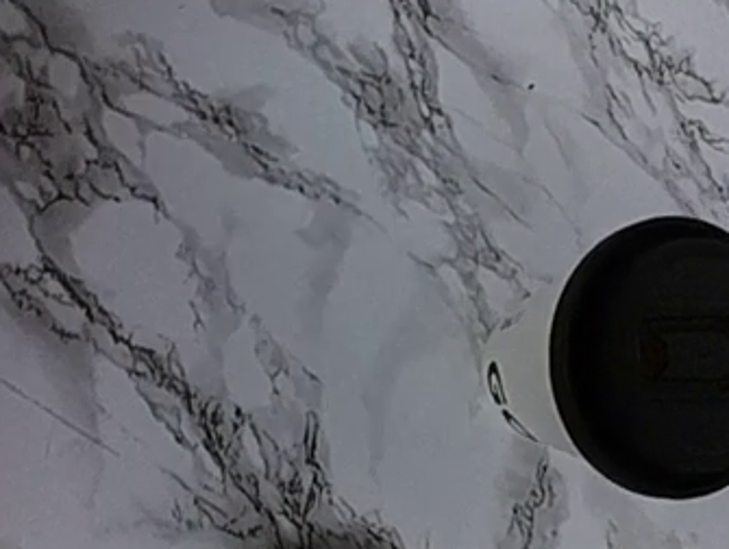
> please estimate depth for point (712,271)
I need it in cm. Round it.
21 cm
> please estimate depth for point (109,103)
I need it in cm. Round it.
30 cm
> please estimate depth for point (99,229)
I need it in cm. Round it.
29 cm
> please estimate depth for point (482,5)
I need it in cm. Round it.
34 cm
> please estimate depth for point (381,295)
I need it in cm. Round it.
31 cm
